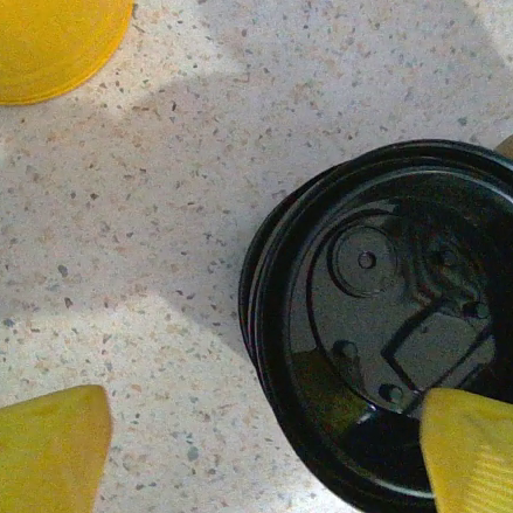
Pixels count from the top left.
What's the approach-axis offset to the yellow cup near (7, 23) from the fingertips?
6.8cm
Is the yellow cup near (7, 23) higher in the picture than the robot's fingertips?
yes
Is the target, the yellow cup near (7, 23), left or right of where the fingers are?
left
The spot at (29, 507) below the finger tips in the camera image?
yes
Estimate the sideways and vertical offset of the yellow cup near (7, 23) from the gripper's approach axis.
left: 7.1cm; up: 7.1cm
